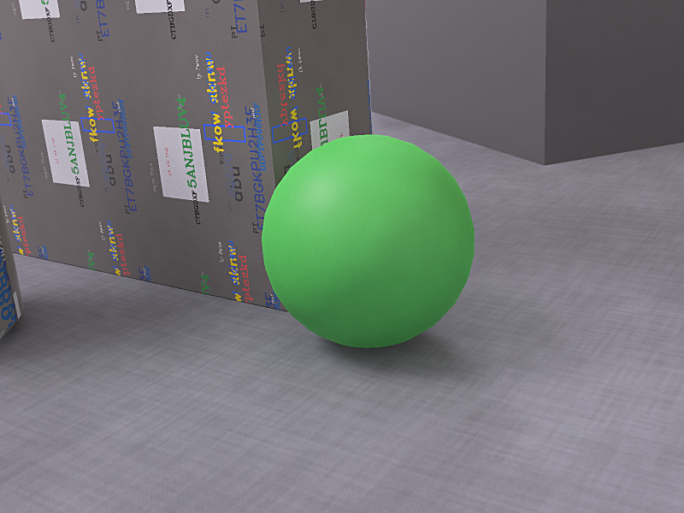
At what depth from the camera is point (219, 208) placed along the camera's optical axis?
0.974ft

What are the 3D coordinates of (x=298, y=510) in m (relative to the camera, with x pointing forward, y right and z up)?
(0.184, -0.010, -0.057)

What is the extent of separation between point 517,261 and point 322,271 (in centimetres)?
12.5

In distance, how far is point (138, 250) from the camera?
331 millimetres

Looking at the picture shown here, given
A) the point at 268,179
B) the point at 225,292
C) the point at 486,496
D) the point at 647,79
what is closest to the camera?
the point at 486,496

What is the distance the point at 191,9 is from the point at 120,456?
15.0 centimetres

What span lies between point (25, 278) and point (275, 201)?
0.524 ft

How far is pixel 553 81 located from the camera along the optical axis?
46.4cm

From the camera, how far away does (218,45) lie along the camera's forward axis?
27.3 centimetres

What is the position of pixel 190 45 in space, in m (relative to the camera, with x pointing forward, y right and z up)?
(0.281, -0.052, 0.073)

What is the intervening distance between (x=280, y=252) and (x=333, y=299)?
2.1 centimetres

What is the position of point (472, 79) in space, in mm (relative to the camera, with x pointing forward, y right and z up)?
(538, 86, 116)

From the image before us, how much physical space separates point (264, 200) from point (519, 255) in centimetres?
11.4

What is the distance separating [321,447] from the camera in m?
0.208

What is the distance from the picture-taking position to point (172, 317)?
297 millimetres

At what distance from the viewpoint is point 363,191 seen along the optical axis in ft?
0.746

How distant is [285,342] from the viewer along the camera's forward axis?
0.270 metres

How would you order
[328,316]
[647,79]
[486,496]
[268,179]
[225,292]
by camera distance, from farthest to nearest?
1. [647,79]
2. [225,292]
3. [268,179]
4. [328,316]
5. [486,496]

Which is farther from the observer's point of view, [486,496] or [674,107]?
[674,107]

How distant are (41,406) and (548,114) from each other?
333 millimetres

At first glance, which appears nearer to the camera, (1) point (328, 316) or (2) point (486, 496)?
(2) point (486, 496)

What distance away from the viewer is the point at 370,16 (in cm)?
67.4

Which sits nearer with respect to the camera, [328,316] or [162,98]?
[328,316]
